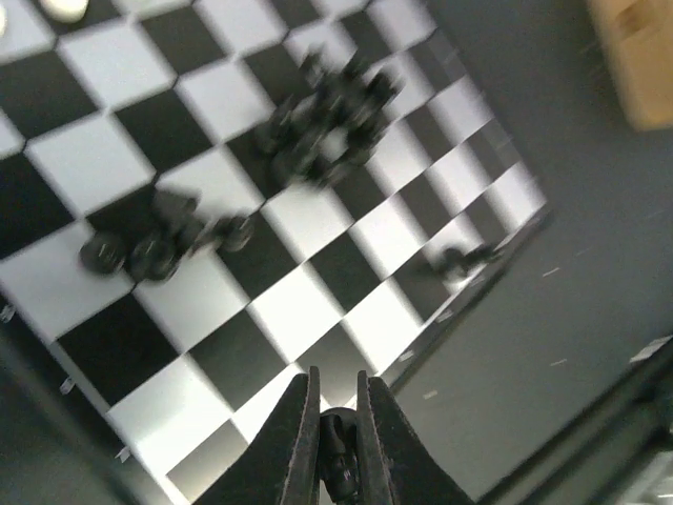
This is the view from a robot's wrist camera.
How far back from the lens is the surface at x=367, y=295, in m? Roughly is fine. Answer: 0.20
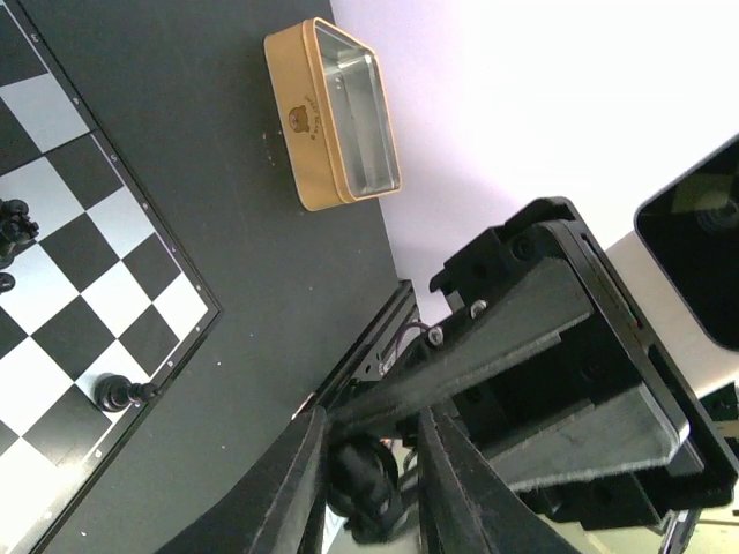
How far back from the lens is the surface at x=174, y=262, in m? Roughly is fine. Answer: 0.29
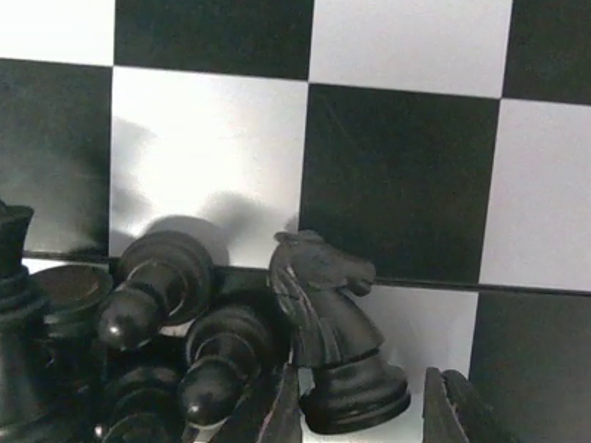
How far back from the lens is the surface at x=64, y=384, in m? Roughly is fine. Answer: 0.09
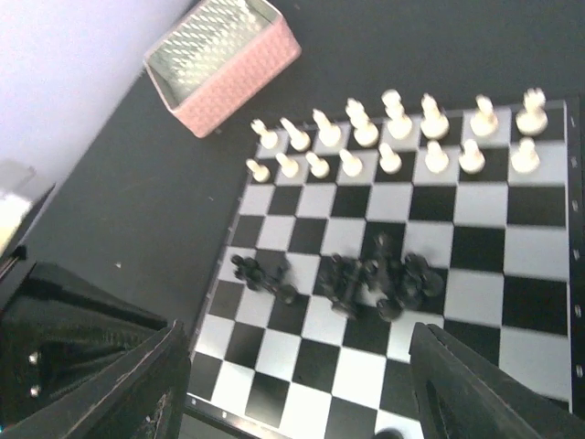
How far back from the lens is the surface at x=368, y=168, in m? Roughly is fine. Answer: 0.30
